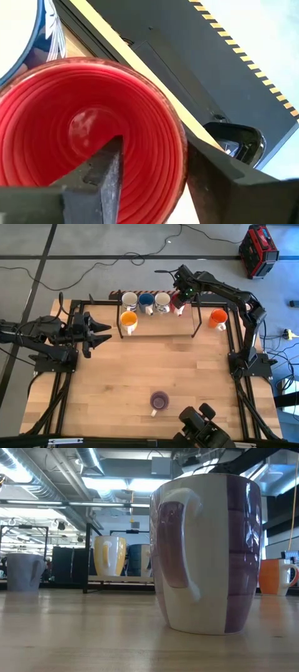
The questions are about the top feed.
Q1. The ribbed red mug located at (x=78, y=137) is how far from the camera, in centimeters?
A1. 13.2 cm

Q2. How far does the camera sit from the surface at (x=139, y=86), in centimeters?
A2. 8.7 cm

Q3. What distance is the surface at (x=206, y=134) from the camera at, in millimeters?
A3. 239 mm

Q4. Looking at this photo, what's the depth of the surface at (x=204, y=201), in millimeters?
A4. 79 mm

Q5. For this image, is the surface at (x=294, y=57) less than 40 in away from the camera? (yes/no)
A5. no

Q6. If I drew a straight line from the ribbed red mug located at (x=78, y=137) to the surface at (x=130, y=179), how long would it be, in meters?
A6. 0.046 m

